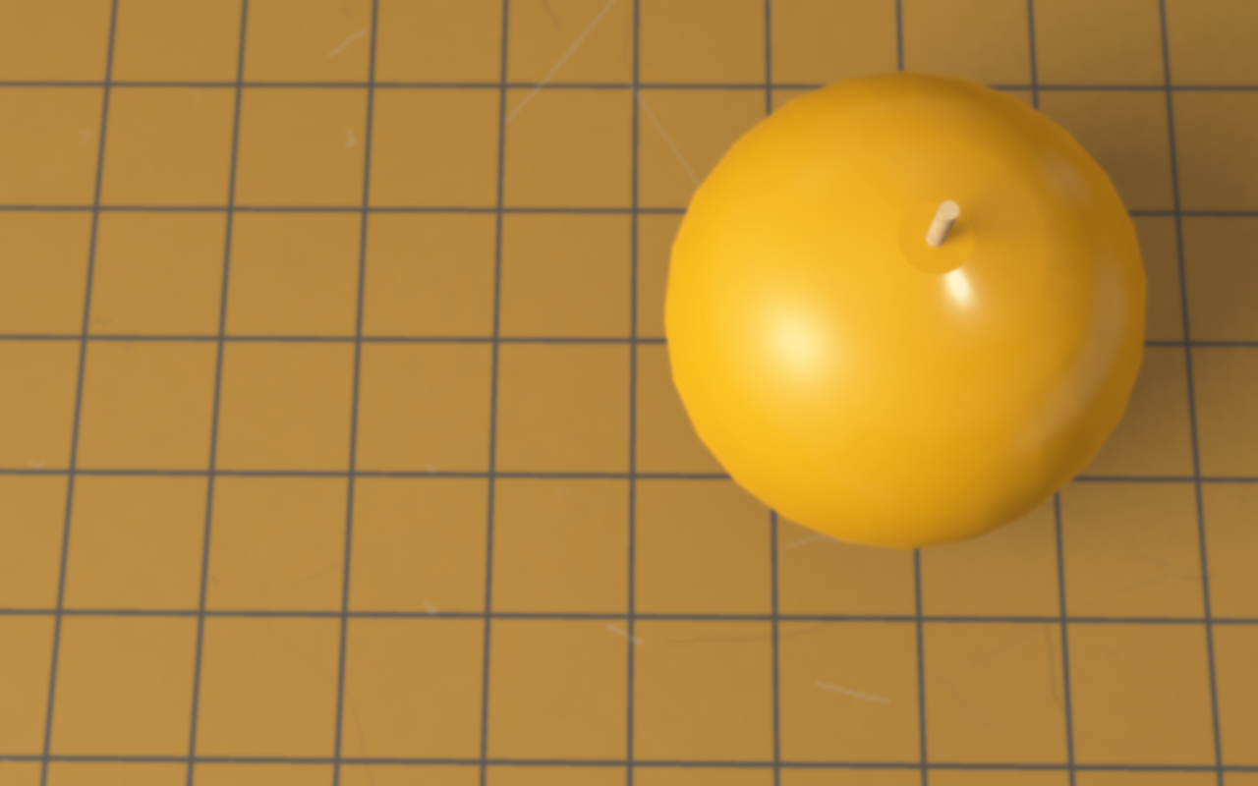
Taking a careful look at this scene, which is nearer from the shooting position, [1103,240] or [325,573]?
[1103,240]

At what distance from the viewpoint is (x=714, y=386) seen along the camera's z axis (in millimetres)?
238

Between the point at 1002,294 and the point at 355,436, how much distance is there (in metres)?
0.113

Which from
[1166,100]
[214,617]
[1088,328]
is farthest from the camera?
[1166,100]

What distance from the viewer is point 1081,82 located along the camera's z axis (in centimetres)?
29.8

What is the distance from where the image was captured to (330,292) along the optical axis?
0.953ft

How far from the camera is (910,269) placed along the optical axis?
22.3 centimetres

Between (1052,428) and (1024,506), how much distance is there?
16 mm

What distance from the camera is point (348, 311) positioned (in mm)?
289

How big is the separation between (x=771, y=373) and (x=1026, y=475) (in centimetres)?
3.7

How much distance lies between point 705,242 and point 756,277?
13mm

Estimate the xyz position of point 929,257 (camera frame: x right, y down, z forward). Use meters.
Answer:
(0.039, -0.017, 0.223)

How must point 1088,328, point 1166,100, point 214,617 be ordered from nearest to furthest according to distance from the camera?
1. point 1088,328
2. point 214,617
3. point 1166,100

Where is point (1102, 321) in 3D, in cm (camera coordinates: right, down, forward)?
(6.3, -0.9, 22.9)

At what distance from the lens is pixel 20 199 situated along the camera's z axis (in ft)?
0.968

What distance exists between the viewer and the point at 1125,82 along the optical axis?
29.8 centimetres

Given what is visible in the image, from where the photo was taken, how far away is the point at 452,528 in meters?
0.280

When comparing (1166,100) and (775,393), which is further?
(1166,100)

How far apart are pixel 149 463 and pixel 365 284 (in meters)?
0.046

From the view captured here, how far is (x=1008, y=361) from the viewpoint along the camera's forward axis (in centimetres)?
22.3

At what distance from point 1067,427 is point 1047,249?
25mm

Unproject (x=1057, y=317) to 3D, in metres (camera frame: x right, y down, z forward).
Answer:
(0.056, -0.010, 0.225)

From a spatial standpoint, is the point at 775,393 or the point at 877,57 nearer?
the point at 775,393
